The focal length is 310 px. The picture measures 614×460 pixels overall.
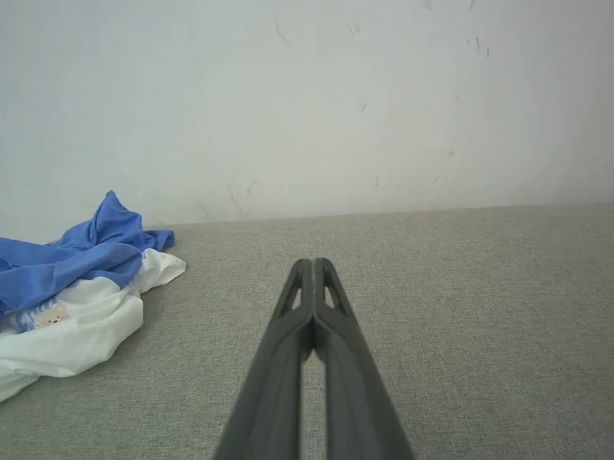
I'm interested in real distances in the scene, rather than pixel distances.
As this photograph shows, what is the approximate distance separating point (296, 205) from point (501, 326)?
411 mm

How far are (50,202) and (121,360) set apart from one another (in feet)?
1.653

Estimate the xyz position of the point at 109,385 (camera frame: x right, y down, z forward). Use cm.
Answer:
(-15.1, 11.9, 24.7)

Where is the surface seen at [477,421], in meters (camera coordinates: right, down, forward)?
(0.110, 0.125, 0.200)

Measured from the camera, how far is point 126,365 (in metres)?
0.260

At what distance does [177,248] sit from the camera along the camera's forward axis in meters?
0.407

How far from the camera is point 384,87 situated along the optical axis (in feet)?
1.565

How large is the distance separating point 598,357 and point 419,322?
0.442 feet

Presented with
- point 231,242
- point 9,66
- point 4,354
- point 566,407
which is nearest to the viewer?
point 566,407

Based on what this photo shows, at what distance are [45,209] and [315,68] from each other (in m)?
0.573

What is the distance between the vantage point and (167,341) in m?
0.276

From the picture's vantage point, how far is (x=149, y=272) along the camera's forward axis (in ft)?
1.091

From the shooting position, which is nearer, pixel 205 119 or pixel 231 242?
pixel 231 242

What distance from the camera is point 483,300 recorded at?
0.283m

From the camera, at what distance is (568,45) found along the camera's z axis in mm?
432

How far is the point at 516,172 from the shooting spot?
55.3 centimetres

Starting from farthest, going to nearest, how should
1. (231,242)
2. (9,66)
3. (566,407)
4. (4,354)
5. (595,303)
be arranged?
(9,66), (231,242), (595,303), (4,354), (566,407)

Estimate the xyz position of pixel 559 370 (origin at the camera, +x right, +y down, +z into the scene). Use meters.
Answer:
(0.185, 0.104, 0.221)

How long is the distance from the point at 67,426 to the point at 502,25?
2.135ft

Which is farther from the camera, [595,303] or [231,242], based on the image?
[231,242]

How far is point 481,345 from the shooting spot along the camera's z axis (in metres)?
0.244

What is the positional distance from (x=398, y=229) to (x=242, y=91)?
1.032ft

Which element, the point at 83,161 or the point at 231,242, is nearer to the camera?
the point at 231,242
